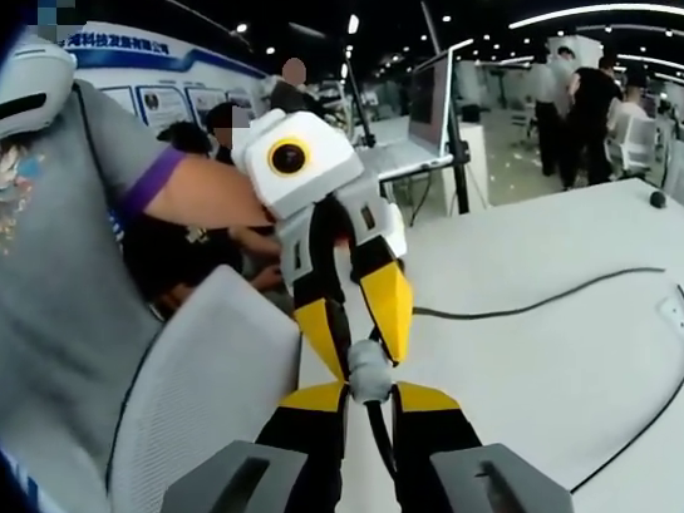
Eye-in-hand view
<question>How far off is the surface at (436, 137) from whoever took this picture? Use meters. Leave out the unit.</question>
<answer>0.522</answer>
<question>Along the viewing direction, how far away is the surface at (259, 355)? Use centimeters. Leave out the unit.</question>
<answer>34.3</answer>
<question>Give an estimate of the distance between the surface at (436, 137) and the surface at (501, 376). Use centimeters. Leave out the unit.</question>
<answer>49.2</answer>
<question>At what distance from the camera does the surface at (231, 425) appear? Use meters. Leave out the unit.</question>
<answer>0.254</answer>
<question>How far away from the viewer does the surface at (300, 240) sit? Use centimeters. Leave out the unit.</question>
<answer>18.9</answer>
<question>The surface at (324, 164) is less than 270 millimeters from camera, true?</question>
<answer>Yes</answer>
